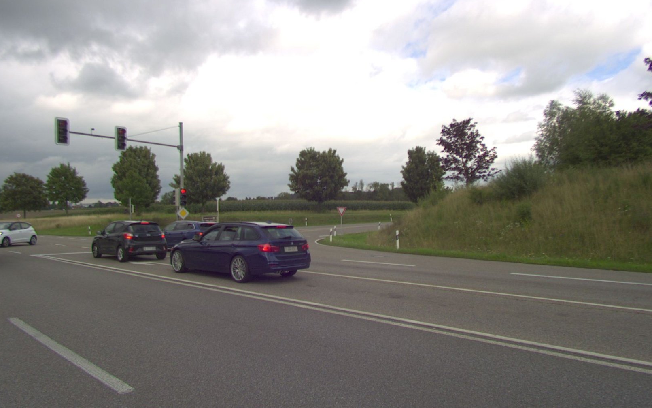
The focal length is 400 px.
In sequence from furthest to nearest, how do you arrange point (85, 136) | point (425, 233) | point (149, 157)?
1. point (149, 157)
2. point (425, 233)
3. point (85, 136)

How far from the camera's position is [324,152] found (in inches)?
2505

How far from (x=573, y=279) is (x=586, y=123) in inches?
982

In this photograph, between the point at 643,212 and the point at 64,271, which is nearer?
the point at 64,271

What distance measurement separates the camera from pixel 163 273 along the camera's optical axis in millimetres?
11299

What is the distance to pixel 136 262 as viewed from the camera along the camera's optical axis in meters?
14.4

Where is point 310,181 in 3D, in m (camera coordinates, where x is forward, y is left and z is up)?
(68.88, 2.73, 3.73)

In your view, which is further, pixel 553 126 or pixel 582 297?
pixel 553 126

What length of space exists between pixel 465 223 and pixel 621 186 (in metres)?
7.40

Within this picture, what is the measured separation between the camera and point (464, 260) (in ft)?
53.5

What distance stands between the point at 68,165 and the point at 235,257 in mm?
71652

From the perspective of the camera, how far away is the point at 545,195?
73.3 feet

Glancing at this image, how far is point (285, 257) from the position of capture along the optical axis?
939 cm

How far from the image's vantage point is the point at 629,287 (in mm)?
8976

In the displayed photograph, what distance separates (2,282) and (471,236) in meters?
20.1

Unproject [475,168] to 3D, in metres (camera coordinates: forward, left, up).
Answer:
(38.64, -13.96, 3.22)

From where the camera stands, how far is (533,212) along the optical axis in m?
20.8

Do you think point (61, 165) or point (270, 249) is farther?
point (61, 165)

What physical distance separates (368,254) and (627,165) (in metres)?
16.0

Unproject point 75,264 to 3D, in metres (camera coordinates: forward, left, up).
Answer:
(13.99, 8.97, -2.09)

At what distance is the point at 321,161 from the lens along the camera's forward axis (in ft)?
208

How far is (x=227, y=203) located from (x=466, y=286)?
69443mm

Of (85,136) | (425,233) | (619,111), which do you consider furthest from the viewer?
(619,111)
